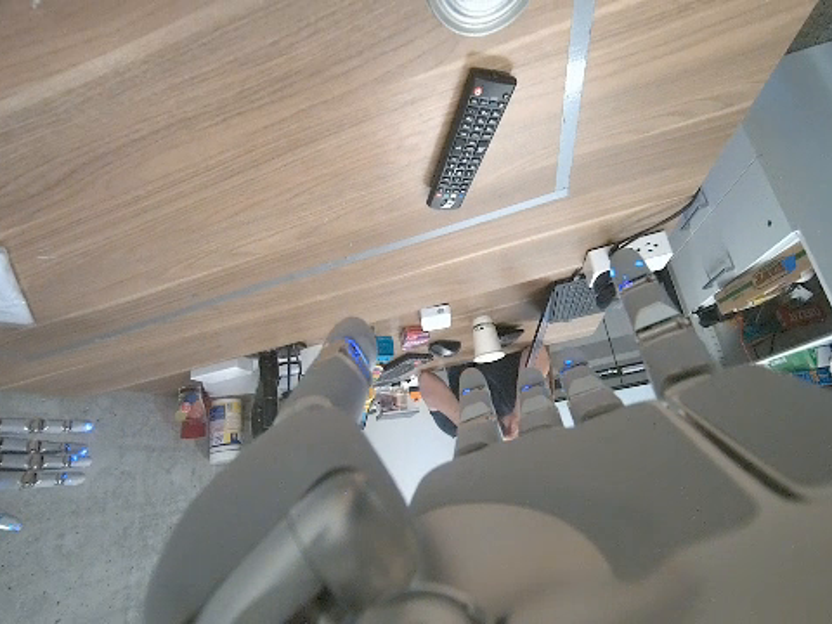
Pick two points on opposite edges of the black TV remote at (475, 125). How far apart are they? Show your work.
True size ≈ 16.2 cm
Opposite edges: (447, 209), (494, 71)
Apparent size = sqrt((494 - 447)^2 + (209 - 71)^2) = 146 px
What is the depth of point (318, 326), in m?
0.856
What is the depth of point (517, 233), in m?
0.635
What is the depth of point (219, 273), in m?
0.596
